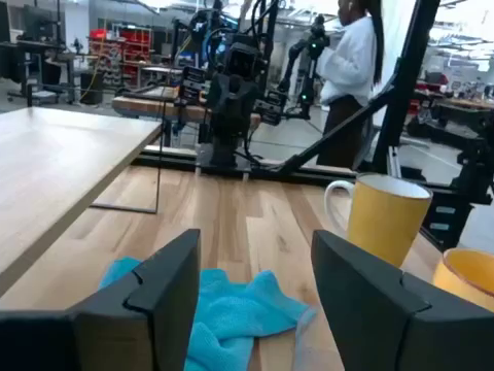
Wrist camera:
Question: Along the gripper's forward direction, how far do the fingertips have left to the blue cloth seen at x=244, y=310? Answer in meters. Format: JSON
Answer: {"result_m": 0.161}

